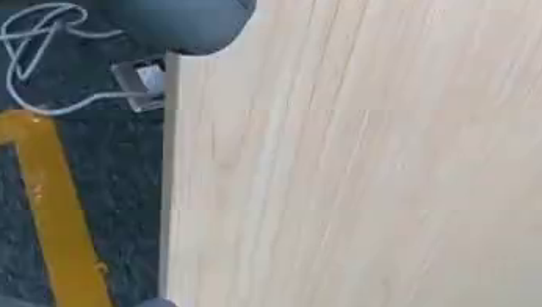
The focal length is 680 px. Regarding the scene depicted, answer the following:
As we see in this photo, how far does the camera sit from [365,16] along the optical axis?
12.24 inches

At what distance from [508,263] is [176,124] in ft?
1.432

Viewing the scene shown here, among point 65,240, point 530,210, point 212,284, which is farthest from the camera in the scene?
point 65,240

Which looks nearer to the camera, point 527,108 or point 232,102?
point 232,102

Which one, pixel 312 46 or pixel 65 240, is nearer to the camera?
pixel 312 46

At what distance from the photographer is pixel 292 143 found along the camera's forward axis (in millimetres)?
359

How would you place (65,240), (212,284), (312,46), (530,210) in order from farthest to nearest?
1. (65,240)
2. (530,210)
3. (212,284)
4. (312,46)

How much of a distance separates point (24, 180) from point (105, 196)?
0.114 m

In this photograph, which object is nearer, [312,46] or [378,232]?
[312,46]

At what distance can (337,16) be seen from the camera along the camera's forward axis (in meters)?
0.303

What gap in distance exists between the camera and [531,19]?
366mm

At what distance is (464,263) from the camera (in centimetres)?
59.2

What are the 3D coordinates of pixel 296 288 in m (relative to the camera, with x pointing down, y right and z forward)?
(0.098, 0.018, 0.489)

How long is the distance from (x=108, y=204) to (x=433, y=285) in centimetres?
50.1

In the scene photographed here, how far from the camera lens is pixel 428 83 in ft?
1.215

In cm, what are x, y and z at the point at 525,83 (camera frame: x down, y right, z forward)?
(-4.2, 15.4, 41.3)

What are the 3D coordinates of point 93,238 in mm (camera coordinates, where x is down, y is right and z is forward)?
(113, -236, 893)

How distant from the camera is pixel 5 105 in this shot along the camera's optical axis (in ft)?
3.344

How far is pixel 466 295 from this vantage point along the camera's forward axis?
0.656 metres

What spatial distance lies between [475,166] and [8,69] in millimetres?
836

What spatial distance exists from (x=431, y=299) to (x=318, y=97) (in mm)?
350

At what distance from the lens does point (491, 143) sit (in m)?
0.450

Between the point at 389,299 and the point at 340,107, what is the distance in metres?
0.279
